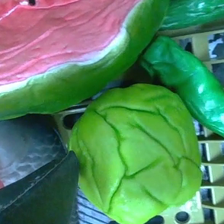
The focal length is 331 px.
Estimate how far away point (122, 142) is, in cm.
14.0
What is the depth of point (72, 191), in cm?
14.5
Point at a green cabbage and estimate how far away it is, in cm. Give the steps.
Location: (135, 152)
Edges: (117, 88), (153, 217)
Apparent span = sqrt((153 - 117)**2 + (217 - 88)**2) = 134 px
True span ~ 6.0 cm
Distance from the camera = focal length * true span / apparent span = 331 * 6.0 / 134 = 14.8 cm
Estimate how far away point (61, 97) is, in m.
0.129
